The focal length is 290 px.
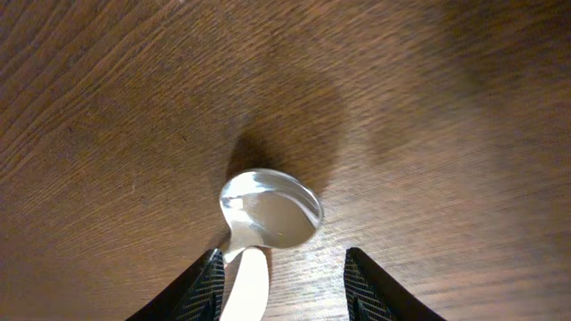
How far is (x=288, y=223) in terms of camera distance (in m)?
0.115

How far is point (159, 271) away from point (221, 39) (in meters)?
0.153

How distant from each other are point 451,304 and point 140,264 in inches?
7.02

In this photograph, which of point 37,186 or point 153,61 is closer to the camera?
point 153,61

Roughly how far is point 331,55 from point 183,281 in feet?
0.252

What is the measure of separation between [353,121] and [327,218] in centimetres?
4.6

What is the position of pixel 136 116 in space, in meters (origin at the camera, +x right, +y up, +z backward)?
(-0.065, 0.020, -0.125)

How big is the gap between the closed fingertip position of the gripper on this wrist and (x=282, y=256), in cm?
5.1

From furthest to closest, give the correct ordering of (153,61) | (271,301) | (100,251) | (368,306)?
(100,251), (271,301), (153,61), (368,306)

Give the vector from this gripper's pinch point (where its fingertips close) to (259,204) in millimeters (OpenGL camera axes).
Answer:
(-10, 17, -20)

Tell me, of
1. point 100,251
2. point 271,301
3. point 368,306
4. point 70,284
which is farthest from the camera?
point 70,284

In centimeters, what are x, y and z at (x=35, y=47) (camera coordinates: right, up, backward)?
(-10.6, 4.8, -12.1)

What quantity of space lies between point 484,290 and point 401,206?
0.181ft

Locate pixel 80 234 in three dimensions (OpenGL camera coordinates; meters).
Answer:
(-0.135, -0.049, -0.189)

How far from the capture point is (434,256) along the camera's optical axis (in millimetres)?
119

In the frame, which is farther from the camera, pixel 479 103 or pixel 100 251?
pixel 100 251

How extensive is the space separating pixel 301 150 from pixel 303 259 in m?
0.060

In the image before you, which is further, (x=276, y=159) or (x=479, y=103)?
(x=276, y=159)

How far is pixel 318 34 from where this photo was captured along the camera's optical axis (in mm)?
89

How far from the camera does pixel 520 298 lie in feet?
0.386

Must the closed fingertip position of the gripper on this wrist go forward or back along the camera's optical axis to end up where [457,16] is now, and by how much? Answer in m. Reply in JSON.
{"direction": "back", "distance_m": 0.018}

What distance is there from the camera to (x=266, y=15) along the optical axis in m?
0.090

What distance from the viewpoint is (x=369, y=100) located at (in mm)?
95

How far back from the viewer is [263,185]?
107 mm

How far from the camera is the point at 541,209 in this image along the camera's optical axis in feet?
0.319

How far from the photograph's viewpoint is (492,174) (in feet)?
0.314

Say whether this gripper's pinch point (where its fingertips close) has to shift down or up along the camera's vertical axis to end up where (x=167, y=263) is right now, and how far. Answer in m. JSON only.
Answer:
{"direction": "down", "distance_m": 0.029}
